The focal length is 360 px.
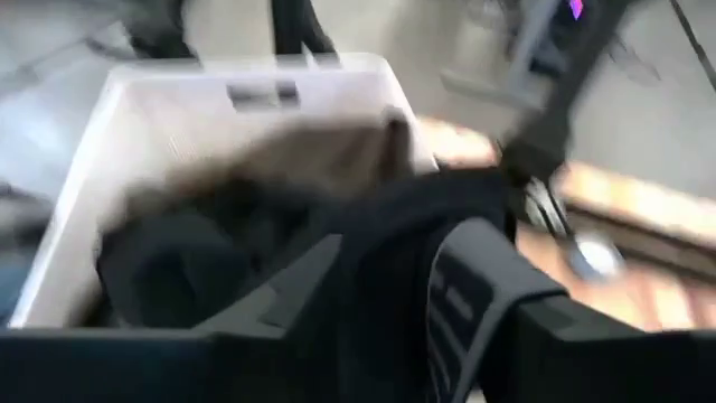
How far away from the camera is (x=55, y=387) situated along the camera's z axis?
0.116ft

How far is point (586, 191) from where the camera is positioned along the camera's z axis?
0.621m

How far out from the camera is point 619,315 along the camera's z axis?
481mm

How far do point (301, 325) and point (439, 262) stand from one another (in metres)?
0.043

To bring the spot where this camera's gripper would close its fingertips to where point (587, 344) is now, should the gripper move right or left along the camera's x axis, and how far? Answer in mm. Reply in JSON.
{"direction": "right", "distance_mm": 22}

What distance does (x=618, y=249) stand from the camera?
545 millimetres

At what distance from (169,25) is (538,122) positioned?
532mm

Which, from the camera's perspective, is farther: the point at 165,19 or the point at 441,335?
the point at 165,19

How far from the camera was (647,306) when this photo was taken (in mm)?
492

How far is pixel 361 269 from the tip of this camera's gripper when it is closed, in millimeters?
12

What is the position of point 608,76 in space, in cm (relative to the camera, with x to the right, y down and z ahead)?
(160.0, -81.2, 230.3)

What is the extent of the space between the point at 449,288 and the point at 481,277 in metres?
0.010

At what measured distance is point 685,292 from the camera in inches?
20.01

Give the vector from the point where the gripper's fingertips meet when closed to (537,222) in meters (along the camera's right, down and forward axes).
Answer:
(0.266, 0.011, 0.450)

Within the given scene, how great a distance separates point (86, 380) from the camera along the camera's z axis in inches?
1.38

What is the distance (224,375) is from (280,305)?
0.029 m

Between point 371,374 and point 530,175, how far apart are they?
0.488 m

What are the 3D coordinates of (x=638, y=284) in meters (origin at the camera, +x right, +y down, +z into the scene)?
(0.398, 0.117, 0.511)

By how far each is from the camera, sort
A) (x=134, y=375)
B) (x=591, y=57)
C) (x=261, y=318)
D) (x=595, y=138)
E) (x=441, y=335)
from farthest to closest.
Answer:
1. (x=595, y=138)
2. (x=591, y=57)
3. (x=441, y=335)
4. (x=261, y=318)
5. (x=134, y=375)

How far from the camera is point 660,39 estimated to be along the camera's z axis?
2.680 m

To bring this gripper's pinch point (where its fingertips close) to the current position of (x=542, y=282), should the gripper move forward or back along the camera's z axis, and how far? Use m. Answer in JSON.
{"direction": "back", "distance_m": 0.035}

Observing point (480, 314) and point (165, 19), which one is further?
point (165, 19)

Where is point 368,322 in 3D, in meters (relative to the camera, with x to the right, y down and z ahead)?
(0.003, 0.033, 0.101)

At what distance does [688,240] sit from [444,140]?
416mm

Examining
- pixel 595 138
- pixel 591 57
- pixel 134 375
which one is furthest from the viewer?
pixel 595 138

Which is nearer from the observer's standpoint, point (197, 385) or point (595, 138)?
point (197, 385)

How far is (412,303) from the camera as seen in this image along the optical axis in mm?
102
